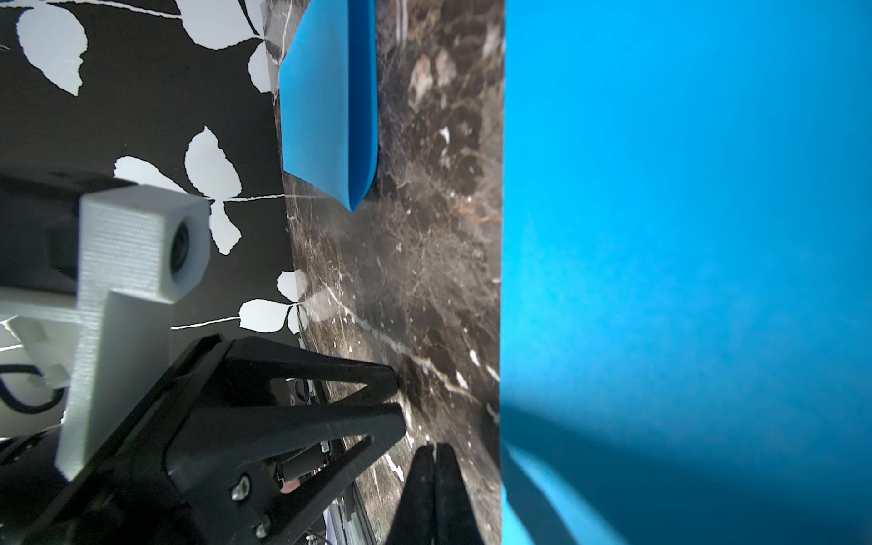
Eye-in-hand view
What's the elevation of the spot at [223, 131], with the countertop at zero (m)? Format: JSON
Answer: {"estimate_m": 0.072}
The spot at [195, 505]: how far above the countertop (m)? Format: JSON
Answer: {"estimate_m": 0.084}
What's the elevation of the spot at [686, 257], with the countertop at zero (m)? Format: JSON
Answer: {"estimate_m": 0.000}
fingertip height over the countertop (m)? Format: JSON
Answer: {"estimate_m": 0.017}
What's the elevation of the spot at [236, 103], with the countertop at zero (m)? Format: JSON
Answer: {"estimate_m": 0.046}
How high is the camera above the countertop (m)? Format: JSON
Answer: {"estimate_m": 0.054}
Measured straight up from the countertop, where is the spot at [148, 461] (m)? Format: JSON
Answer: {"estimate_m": 0.093}
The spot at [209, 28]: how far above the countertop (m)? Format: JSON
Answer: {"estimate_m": 0.064}
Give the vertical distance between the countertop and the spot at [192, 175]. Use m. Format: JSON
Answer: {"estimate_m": 0.126}
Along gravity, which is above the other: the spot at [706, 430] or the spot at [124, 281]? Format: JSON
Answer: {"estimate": "spot at [124, 281]"}
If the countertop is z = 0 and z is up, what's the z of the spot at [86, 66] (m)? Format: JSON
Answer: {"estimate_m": 0.212}
